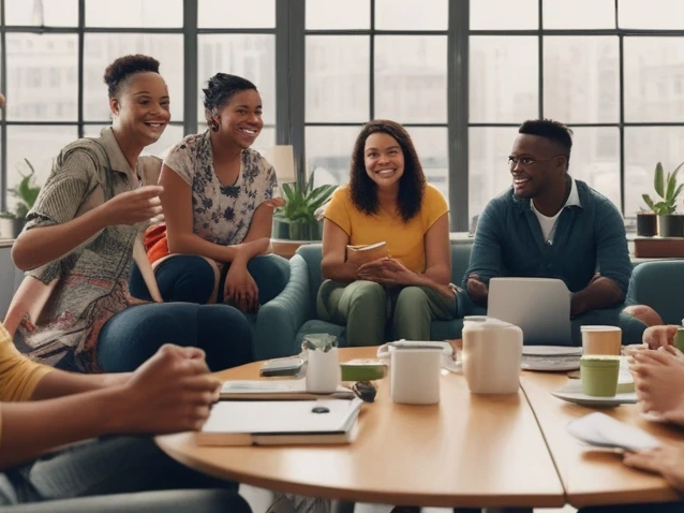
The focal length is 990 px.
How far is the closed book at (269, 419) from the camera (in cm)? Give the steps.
Opposite edges: (201, 427), (356, 424)
Physical size ≈ 23.4 cm
Apparent size = √((356 − 201)² + (427 − 424)²) = 155 px
Depth = focal length × physical size ÷ apparent size = 990 × 23.4 ÷ 155 = 149.5 cm
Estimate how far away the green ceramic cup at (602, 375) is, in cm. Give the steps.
Opposite edges: (599, 355), (599, 397)
Physical size ≈ 7.4 cm
Apparent size = 397 − 355 = 42 px
Depth = focal length × physical size ÷ apparent size = 990 × 7.4 ÷ 42 = 174.4 cm
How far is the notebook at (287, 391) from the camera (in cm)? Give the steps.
Opposite edges: (219, 392), (352, 390)
Physical size ≈ 23.5 cm
Apparent size = √((352 − 219)² + (392 − 390)²) = 133 px
Depth = focal length × physical size ÷ apparent size = 990 × 23.5 ÷ 133 = 174.9 cm
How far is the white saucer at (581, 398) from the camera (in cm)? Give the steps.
Opposite edges: (551, 393), (638, 399)
Physical size ≈ 15.2 cm
Apparent size = √((638 − 551)² + (399 − 393)²) = 87 px
Depth = focal length × physical size ÷ apparent size = 990 × 15.2 ÷ 87 = 173.0 cm
